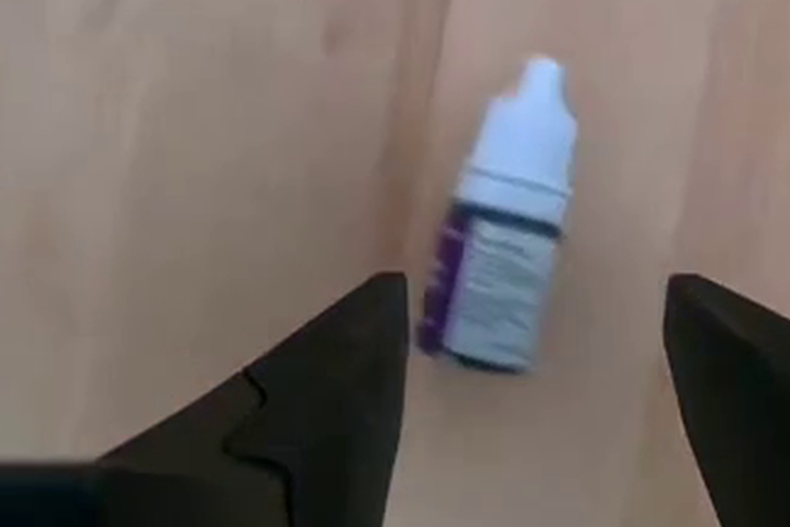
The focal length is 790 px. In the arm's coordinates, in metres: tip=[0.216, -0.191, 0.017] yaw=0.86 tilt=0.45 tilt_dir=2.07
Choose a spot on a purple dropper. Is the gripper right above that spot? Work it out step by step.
Purple dropper: pixel (503, 228)
Going straight down, the gripper lands at: (516, 304)
Error right in the picture ~ -0.002 m
Error up in the picture ~ 0.011 m
Picture right, in the arm's axes = (cos(yaw), sin(yaw)) = (cos(0.86), sin(0.86)) = (0.652, 0.758)
Picture up, in the arm's axes = (-sin(yaw), cos(yaw)) = (-0.758, 0.652)
Move = error right * picture right + error up * picture up = -0.002 * (0.652, 0.758) + 0.011 * (-0.758, 0.652) = (-0.010, 0.006) m
Goal = tip + move = (0.216, -0.191) + (-0.010, 0.006) = (0.206, -0.185) m
Length of the move = sqrt((-0.010)**2 + 0.006**2) = 0.012 m
Lined up (within 0.02 m)? 0.012 < 0.02, so yes
